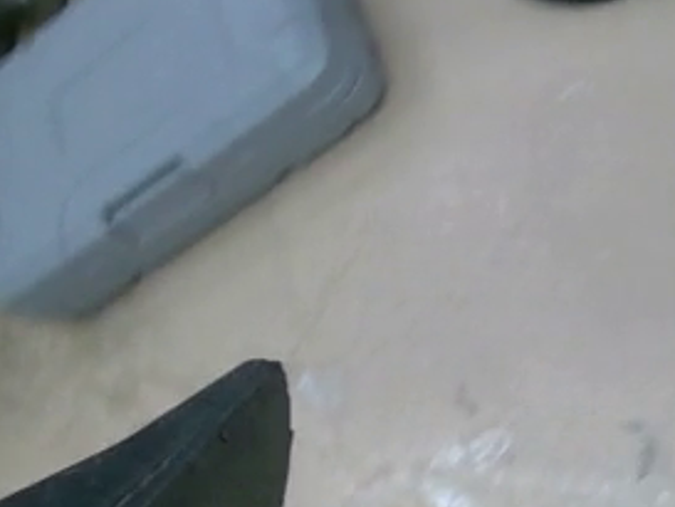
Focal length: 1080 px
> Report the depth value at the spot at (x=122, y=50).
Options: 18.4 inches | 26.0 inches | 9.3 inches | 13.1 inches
18.4 inches
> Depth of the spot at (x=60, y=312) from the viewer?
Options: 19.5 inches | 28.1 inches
19.5 inches
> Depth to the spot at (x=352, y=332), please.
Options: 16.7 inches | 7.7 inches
16.7 inches
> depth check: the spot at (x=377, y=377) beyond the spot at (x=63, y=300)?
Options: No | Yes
No
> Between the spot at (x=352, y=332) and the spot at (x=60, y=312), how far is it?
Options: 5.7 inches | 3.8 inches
5.7 inches
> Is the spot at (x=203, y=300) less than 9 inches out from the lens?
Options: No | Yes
No
